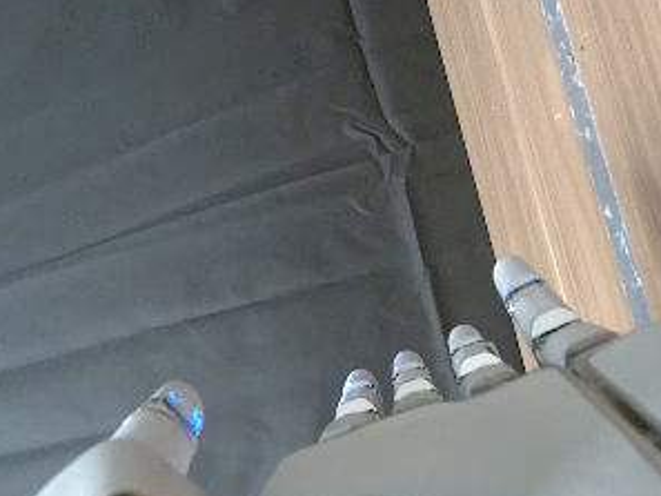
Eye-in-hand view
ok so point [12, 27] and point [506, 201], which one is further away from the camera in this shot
point [12, 27]
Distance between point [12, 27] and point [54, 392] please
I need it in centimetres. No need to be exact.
41cm
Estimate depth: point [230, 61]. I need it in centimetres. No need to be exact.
57cm
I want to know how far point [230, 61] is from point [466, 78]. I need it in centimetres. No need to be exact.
27cm
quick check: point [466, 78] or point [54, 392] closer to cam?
point [466, 78]
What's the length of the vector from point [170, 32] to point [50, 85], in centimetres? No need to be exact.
15cm
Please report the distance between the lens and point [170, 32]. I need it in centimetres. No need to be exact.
59cm
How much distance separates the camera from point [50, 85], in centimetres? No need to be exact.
60cm
